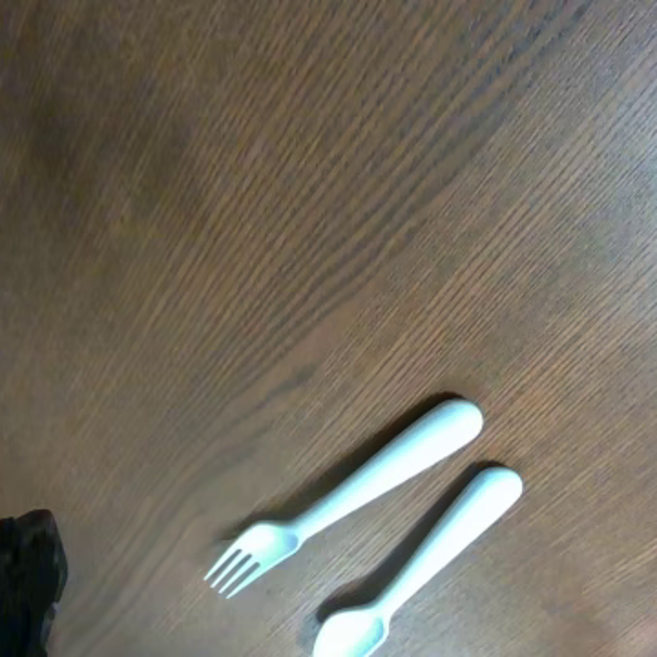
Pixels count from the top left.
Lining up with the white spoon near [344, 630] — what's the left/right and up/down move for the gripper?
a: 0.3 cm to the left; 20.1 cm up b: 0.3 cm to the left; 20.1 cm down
b

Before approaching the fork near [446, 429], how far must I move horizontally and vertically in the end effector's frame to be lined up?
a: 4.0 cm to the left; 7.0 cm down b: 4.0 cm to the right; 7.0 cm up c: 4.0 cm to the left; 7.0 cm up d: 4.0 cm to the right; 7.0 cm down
d

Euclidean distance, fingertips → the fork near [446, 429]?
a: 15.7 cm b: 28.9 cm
a

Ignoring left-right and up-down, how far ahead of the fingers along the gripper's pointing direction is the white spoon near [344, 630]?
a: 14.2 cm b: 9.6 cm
a

